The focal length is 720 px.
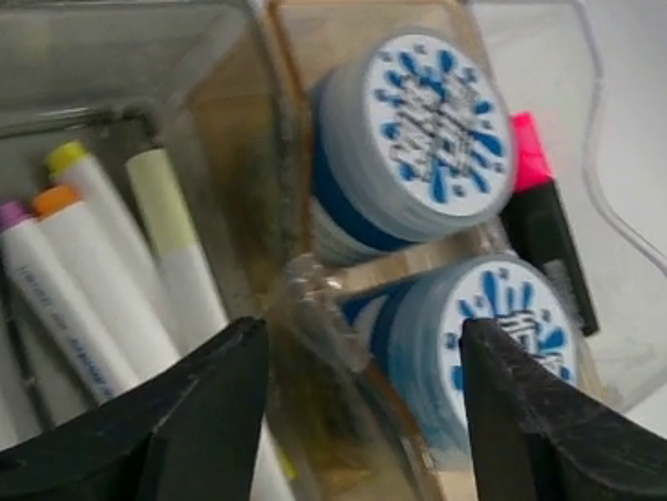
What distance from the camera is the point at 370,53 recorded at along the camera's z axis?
20.4 cm

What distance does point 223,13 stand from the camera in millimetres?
192

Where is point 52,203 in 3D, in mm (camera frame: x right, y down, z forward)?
(-78, -13, 205)

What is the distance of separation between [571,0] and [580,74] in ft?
0.154

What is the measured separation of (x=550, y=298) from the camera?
223mm

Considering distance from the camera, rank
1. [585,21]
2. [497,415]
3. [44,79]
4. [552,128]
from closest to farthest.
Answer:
[497,415]
[44,79]
[552,128]
[585,21]

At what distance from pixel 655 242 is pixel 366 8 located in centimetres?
26.0

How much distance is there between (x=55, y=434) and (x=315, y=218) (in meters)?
0.139

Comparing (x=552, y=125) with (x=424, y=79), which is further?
(x=552, y=125)

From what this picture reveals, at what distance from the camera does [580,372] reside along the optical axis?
0.228 metres

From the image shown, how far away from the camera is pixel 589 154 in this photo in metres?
0.378

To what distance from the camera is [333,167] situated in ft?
0.676

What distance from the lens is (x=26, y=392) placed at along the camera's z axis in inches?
7.79

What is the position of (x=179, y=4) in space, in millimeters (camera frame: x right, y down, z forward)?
(-38, -62, 183)

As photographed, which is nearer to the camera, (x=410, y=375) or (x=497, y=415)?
(x=497, y=415)

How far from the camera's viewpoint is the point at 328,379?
8.32 inches

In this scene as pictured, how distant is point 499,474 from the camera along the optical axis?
0.099 meters

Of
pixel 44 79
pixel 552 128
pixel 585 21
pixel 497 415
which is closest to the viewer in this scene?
pixel 497 415

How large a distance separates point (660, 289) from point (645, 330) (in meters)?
0.032

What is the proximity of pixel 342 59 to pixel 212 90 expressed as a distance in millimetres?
40

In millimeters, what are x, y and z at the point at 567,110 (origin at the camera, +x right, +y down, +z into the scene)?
(128, -76, 380)

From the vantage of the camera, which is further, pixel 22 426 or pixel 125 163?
pixel 125 163

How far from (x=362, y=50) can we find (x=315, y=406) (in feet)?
0.359
